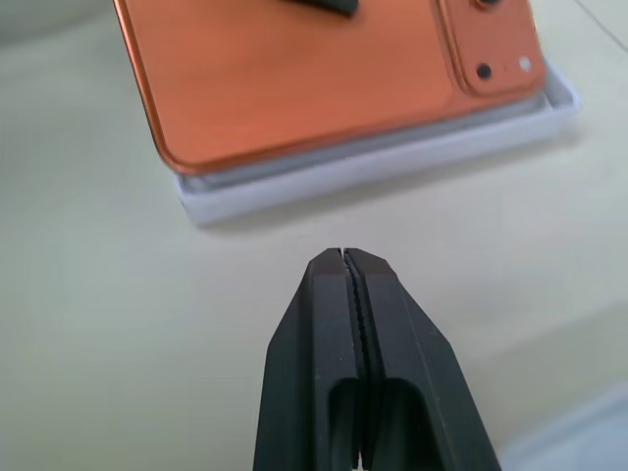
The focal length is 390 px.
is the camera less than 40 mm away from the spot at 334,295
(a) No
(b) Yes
a
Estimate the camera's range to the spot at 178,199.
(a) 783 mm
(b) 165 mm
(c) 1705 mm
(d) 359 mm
b
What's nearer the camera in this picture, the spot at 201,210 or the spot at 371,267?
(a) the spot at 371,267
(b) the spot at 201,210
a
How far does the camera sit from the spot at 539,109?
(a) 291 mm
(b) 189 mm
b
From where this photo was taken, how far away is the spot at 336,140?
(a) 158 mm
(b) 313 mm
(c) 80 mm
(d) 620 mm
a
